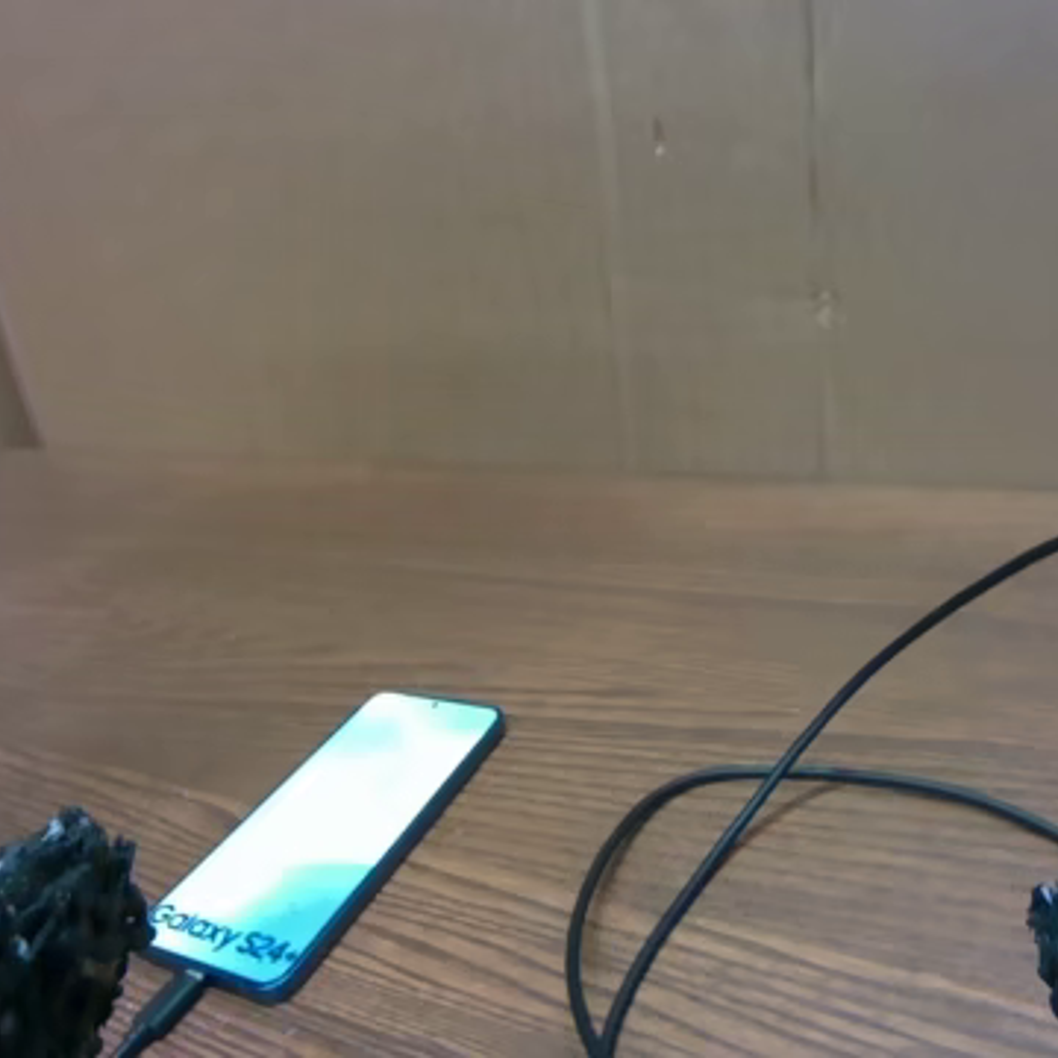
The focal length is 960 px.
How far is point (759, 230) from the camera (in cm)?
60.1
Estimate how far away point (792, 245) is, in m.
0.60
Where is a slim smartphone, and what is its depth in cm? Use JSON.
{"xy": [254, 915], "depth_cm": 34.2}
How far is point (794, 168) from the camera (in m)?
0.58
